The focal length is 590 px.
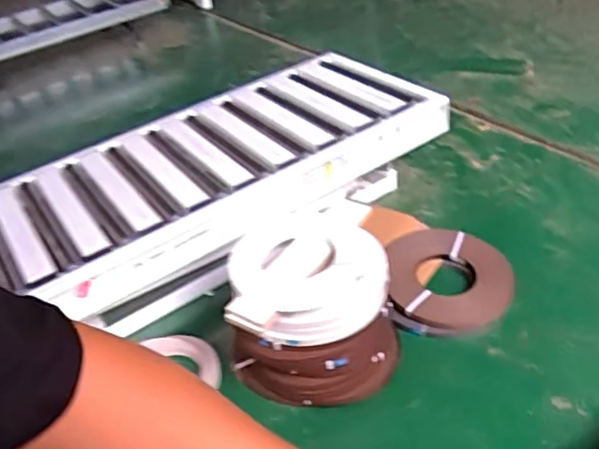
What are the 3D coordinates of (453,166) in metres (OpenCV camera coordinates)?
(0.642, -0.244, 2.475)

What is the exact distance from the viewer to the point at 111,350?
36.7 cm

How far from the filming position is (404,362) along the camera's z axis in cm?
162.6

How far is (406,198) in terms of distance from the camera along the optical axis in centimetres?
231.8

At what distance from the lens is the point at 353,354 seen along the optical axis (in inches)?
59.66

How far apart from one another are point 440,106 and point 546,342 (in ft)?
3.143

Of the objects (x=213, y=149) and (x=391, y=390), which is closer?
(x=391, y=390)

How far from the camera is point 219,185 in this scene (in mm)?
1970

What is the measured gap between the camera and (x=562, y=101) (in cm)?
266.0

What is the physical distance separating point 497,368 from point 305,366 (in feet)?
1.731

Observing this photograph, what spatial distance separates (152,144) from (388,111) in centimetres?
86.7

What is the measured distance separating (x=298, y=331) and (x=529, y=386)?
63.3 cm

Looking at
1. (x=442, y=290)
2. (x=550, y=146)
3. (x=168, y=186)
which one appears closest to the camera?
(x=442, y=290)

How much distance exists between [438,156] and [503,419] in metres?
1.259

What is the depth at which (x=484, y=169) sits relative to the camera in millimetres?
2432

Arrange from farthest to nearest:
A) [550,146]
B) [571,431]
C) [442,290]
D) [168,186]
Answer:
[550,146] > [168,186] > [442,290] > [571,431]

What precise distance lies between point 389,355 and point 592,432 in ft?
1.685

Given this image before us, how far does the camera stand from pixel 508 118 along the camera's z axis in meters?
2.648

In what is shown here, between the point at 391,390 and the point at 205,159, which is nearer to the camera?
the point at 391,390

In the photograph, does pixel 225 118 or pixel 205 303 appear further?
pixel 225 118

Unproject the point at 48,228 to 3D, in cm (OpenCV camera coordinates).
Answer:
(-84.9, 1.4, 200.5)

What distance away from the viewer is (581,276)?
186.8cm

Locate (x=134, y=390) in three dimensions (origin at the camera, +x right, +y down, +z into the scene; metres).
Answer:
(-0.099, 0.100, 0.356)
